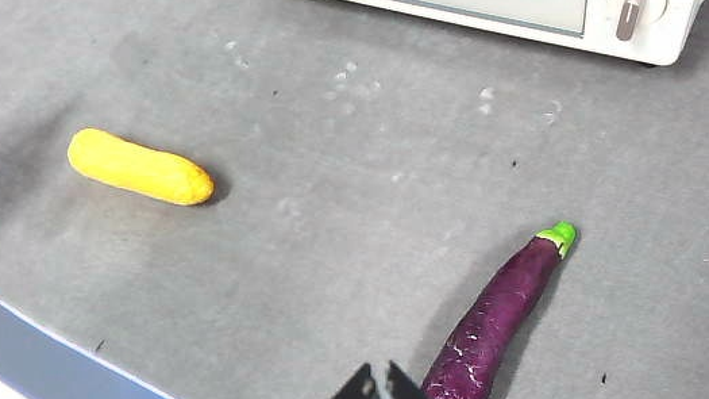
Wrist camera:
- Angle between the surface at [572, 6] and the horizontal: 89 degrees
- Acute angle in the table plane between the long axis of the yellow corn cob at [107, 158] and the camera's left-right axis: 26 degrees
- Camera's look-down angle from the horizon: 56 degrees
